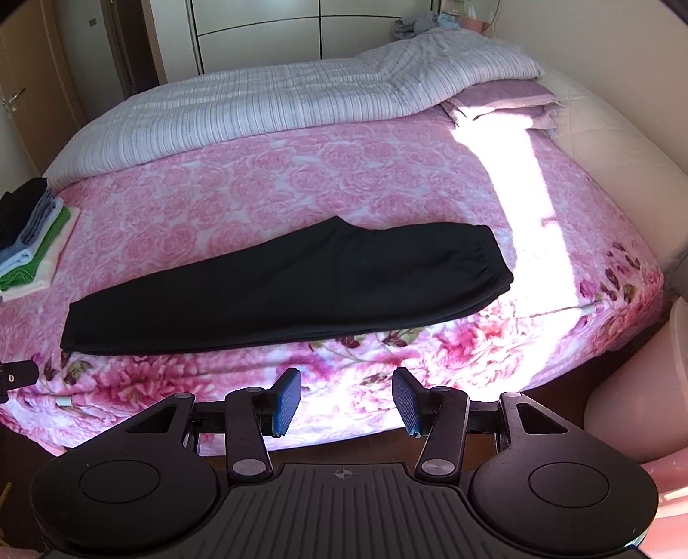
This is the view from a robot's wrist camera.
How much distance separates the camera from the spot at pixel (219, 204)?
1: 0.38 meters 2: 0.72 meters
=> 2
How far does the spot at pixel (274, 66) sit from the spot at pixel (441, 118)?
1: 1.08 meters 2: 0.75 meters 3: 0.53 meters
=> 2
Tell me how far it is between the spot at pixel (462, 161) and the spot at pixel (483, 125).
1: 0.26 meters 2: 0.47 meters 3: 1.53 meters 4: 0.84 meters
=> 1
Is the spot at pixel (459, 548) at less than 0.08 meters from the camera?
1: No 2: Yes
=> 2
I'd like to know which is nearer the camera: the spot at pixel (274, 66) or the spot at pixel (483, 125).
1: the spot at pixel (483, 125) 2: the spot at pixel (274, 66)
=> 1
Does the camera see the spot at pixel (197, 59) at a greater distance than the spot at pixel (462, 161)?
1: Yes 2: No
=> 1
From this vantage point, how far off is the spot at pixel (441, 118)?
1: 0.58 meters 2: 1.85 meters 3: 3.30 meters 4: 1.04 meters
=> 4
